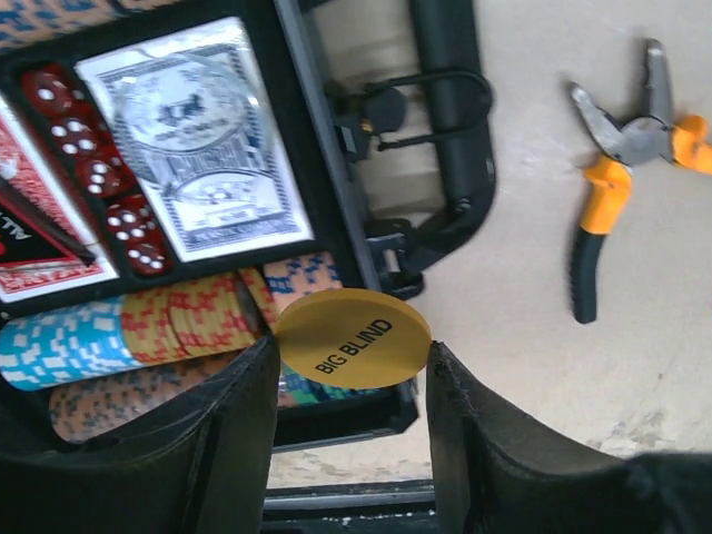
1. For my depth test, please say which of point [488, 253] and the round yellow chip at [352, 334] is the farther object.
I'd go with point [488, 253].
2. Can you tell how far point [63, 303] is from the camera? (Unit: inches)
I'd say 9.7 in.
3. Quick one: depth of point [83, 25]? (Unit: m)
The depth is 0.167 m.
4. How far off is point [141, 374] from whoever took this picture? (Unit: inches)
It's 10.2 in away.
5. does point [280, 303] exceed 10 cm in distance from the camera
Yes
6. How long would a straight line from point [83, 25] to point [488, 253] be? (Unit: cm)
It comes to 19.6 cm.
